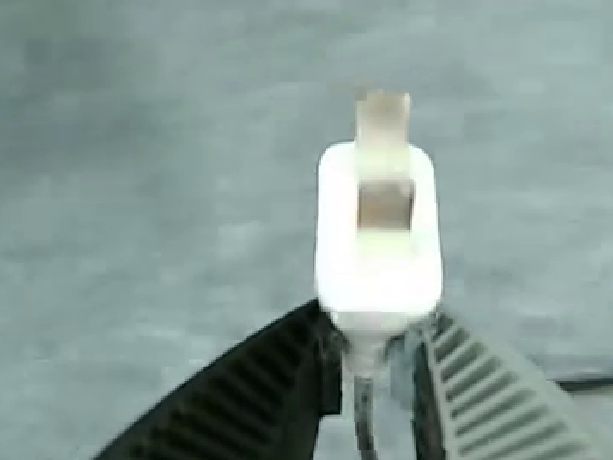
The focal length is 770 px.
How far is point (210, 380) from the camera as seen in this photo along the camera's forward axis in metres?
0.106

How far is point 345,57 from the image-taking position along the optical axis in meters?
0.160

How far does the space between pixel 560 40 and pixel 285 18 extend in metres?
0.056

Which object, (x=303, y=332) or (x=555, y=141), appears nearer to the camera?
(x=303, y=332)

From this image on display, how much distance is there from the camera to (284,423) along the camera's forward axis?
0.333 feet

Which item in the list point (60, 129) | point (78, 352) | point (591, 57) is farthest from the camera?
point (78, 352)

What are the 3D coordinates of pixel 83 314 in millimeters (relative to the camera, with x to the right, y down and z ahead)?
(-54, 21, 197)

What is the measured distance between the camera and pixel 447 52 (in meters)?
0.157

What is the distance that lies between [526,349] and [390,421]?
0.041m

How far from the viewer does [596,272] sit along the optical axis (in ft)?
0.576

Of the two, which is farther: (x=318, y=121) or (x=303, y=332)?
(x=318, y=121)

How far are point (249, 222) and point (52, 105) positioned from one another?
4.9cm

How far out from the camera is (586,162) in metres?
0.164

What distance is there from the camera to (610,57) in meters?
0.153

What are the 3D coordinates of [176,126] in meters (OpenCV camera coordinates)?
(-0.028, -0.023, 0.171)

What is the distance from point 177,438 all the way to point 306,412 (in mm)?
21

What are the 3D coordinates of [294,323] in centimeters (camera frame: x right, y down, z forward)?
(-0.2, 1.4, 11.9)

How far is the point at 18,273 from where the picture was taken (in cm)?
19.4

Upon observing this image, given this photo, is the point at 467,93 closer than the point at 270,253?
Yes

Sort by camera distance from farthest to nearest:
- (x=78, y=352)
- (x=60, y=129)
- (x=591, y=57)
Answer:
1. (x=78, y=352)
2. (x=60, y=129)
3. (x=591, y=57)

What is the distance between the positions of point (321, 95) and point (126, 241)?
0.194ft

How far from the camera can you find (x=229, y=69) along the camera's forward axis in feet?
0.538

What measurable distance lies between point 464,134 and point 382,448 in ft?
0.297
